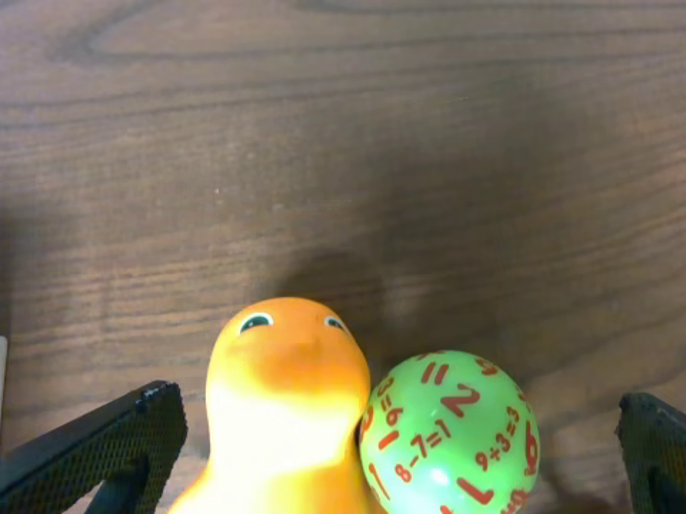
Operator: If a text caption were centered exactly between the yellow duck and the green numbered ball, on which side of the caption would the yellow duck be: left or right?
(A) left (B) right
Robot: (A) left
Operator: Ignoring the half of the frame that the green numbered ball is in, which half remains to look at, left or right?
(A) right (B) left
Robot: (B) left
